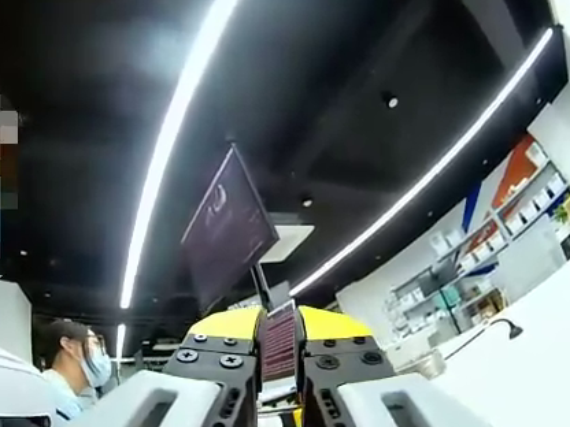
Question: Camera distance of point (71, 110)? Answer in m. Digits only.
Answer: 1.71

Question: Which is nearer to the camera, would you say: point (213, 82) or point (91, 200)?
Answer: point (213, 82)

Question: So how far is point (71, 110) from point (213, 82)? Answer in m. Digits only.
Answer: 1.19

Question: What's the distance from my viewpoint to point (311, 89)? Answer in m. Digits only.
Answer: 2.26

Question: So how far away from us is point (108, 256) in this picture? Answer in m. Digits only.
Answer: 3.22

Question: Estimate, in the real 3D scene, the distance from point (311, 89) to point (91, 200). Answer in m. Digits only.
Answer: 2.41

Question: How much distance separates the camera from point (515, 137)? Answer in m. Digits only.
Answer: 3.88

